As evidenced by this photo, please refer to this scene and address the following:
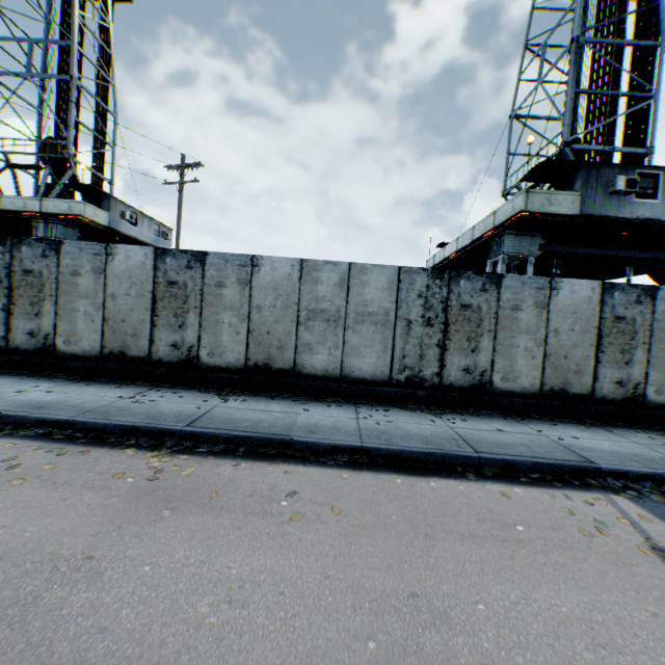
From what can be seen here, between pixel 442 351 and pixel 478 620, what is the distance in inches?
244

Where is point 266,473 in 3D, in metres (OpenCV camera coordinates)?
(-0.90, 1.92, 4.53)

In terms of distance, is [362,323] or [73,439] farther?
[362,323]

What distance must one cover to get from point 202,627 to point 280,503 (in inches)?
62.9

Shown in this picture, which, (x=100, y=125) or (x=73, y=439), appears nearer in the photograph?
(x=73, y=439)

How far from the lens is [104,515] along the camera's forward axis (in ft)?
11.0

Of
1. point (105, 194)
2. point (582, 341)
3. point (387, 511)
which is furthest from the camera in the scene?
point (105, 194)

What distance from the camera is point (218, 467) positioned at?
4598 millimetres

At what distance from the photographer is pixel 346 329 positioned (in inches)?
325

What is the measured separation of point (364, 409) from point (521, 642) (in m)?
5.27

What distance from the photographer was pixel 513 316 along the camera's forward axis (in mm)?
8141

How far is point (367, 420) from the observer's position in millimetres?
6734

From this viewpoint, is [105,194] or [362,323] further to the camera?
[105,194]

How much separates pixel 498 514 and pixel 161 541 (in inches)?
144

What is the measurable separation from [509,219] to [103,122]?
28.9 metres

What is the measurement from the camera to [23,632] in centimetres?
212

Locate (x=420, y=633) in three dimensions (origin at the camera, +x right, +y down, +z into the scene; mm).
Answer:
(616, 2110, 2332)

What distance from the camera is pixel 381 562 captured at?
3.00 m

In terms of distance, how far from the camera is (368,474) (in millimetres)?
4750

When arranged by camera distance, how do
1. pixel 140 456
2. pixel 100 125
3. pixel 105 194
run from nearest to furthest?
pixel 140 456 < pixel 105 194 < pixel 100 125

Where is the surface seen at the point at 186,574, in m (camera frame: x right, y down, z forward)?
(-1.18, 1.95, 2.69)

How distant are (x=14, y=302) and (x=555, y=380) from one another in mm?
13720

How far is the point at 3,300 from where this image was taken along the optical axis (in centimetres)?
848
